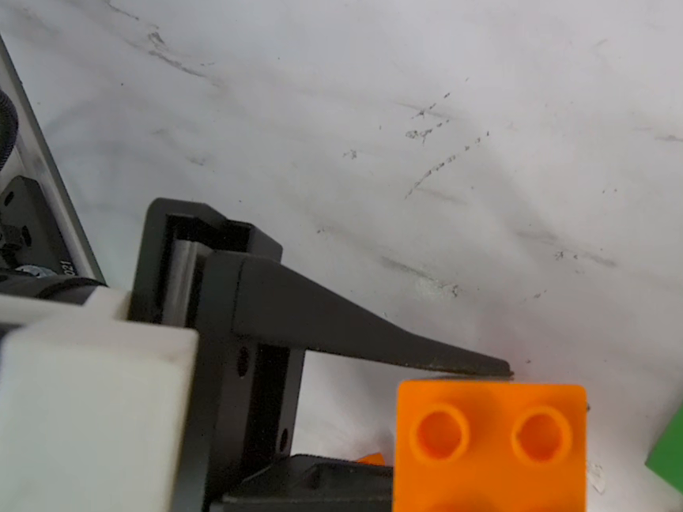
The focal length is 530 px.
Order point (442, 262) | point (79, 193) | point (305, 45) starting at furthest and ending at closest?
point (79, 193)
point (305, 45)
point (442, 262)

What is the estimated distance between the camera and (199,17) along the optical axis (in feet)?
1.196

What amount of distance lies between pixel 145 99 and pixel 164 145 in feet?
0.119

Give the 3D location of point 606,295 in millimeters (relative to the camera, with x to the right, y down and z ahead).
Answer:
(104, 13, 191)

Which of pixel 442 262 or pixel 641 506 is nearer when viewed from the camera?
pixel 641 506

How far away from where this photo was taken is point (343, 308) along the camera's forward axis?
0.471 ft

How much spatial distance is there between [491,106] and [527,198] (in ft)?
0.149

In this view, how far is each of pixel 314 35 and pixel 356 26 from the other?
27 millimetres

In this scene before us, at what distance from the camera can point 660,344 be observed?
0.576ft

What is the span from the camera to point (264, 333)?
0.140m

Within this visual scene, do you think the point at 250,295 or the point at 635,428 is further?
the point at 635,428

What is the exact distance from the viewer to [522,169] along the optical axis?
0.733 feet

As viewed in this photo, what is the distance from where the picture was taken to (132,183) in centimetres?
37.1

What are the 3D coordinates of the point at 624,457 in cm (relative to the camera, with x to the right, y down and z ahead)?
(10.5, 7.0, 17.6)

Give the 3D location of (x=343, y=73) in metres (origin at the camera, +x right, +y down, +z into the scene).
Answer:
(0.005, -0.086, 0.292)

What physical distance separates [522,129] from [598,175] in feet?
0.132

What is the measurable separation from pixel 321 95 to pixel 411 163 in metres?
0.068

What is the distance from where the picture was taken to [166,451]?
7.4cm

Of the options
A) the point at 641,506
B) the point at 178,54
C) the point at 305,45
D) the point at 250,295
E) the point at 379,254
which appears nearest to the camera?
the point at 250,295

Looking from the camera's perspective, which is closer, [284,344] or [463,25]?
[284,344]

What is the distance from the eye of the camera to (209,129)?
13.43 inches

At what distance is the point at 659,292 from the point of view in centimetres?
18.0
